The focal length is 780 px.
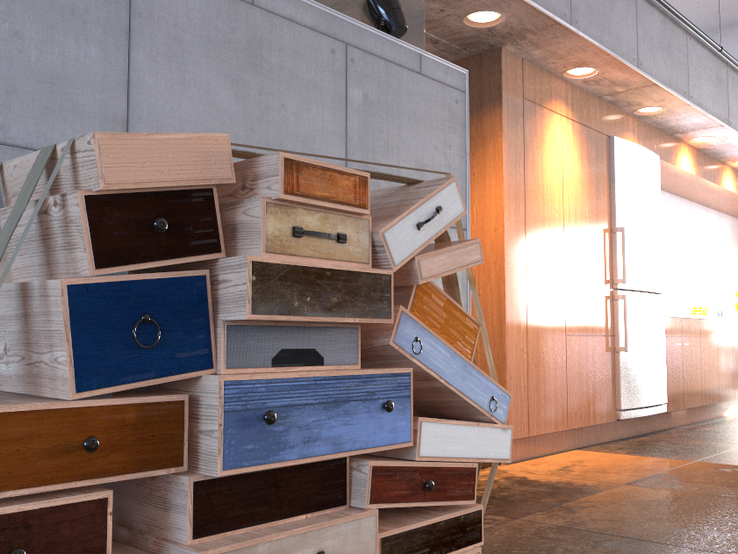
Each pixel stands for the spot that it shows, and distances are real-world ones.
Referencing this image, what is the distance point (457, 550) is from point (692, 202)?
7.83 m

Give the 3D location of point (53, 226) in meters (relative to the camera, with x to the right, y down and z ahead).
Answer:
(-0.69, -0.11, 1.70)

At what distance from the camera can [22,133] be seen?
2226mm

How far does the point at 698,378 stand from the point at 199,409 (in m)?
6.71

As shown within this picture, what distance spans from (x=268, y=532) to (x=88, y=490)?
0.45 metres

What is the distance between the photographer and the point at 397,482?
7.24ft

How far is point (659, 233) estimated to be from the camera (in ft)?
22.3

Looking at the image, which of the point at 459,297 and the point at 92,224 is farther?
the point at 459,297

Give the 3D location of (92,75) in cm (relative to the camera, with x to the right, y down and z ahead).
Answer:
(-85, -62, 240)

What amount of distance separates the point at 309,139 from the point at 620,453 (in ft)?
11.7

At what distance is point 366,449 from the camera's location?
2.13 meters

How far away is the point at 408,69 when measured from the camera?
141 inches

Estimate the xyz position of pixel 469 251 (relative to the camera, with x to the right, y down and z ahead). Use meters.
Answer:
(0.32, -0.08, 2.48)

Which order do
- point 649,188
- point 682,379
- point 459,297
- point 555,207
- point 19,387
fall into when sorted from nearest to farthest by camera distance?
1. point 19,387
2. point 459,297
3. point 555,207
4. point 649,188
5. point 682,379

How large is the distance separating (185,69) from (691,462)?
13.3 ft

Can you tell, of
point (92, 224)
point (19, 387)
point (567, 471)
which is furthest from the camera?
point (567, 471)

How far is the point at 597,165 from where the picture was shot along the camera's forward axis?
19.9 ft

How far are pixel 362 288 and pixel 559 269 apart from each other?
370 cm

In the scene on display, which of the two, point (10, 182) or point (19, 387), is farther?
point (10, 182)

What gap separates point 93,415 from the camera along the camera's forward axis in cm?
161

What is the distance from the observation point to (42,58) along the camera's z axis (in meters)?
2.29

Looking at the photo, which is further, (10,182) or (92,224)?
(10,182)

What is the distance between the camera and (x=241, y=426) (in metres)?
1.82
